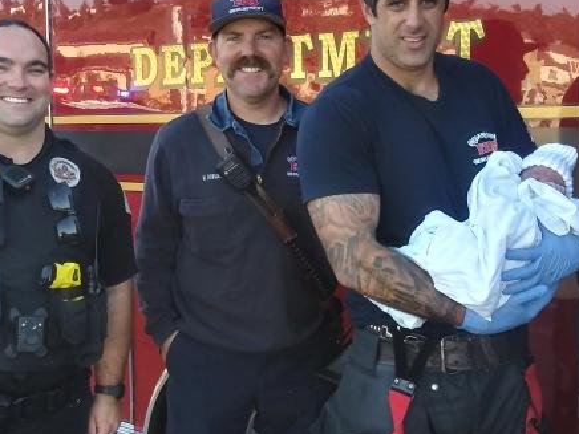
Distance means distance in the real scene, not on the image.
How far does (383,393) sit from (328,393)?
0.60m

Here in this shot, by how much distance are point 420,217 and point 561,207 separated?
308 millimetres

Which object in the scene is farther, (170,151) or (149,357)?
(149,357)

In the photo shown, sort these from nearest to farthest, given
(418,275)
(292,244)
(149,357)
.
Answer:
(418,275) < (292,244) < (149,357)

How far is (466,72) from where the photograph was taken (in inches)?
99.0

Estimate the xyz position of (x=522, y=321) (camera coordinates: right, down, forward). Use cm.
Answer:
(47, 21, 230)

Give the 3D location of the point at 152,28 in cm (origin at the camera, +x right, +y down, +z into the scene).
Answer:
(-43, -59, 357)

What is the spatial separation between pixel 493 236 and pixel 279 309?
0.85m

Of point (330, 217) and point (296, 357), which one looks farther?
point (296, 357)

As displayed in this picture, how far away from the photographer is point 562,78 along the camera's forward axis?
263 centimetres

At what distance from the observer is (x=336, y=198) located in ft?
7.48

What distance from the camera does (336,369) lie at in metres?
2.91

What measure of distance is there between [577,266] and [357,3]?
1088 millimetres

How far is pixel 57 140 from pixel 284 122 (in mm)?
575

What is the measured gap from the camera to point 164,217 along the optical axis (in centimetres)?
296

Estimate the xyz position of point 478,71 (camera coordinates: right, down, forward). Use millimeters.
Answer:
(422, -325, 2532)

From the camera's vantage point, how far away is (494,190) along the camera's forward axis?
2197mm

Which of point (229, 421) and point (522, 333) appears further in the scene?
point (229, 421)

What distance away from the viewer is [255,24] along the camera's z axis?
2.87m

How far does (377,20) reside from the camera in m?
2.44

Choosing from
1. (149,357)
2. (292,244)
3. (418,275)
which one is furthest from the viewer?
(149,357)

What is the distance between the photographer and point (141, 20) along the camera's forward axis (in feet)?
11.8

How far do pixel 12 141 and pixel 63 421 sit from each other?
2.22 feet
